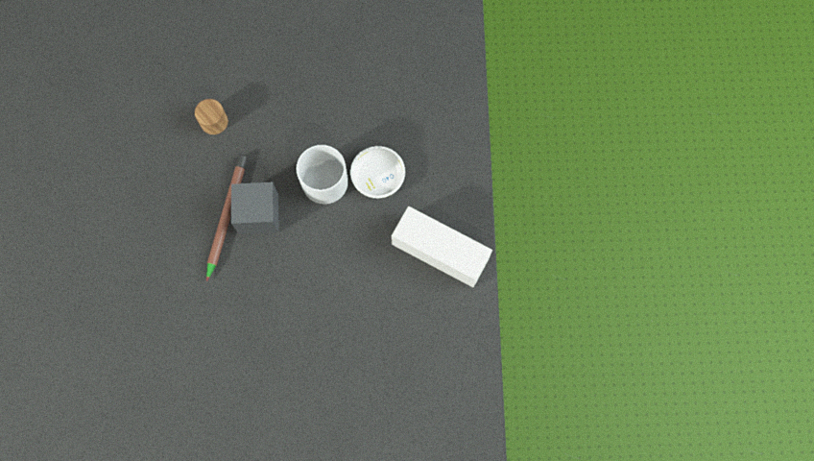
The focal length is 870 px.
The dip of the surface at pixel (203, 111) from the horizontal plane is 0°.
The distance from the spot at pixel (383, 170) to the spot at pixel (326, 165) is 2 inches.
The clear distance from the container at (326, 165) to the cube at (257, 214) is 1 inch.
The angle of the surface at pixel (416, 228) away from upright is 90°.
